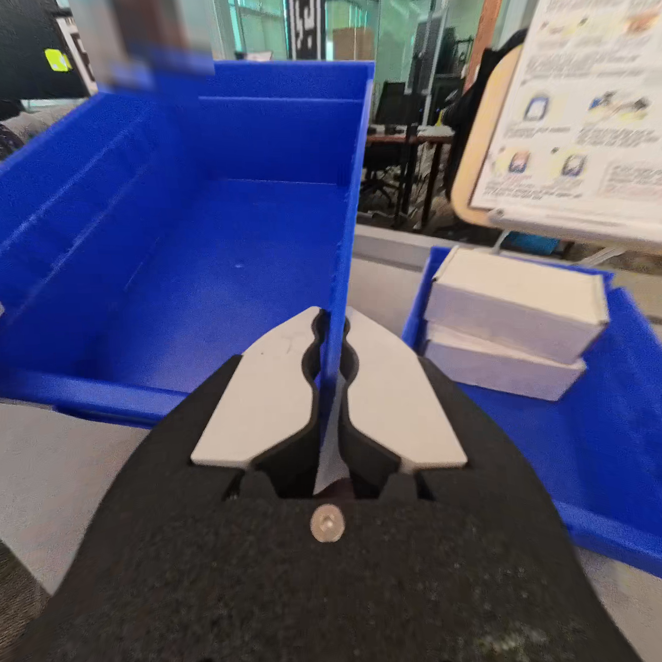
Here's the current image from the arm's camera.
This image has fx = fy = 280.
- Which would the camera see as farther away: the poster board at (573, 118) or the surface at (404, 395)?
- The poster board at (573, 118)
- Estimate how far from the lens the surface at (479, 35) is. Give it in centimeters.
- 341.1 cm
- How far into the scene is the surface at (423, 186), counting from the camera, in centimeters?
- 316.4 cm
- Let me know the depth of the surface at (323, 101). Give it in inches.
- 9.9 in
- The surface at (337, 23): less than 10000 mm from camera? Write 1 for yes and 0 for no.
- 1
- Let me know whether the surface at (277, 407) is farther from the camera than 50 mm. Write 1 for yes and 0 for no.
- 1
